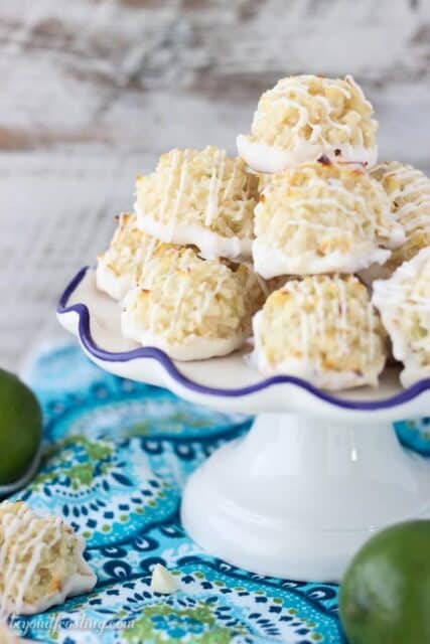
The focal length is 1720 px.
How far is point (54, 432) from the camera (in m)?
0.696
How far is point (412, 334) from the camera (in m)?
0.535
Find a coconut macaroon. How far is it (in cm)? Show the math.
Position in the image: (323, 221)
Edges: (255, 231), (390, 213)
Span in pixels = √((390 − 255)² + (231 − 213)²) = 136 px
Actual span ≈ 4.3 cm
Distance from the camera = focal length × actual span / span in pixels = 1720 × 4.3 / 136 = 54.4 cm
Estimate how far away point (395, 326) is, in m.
0.534
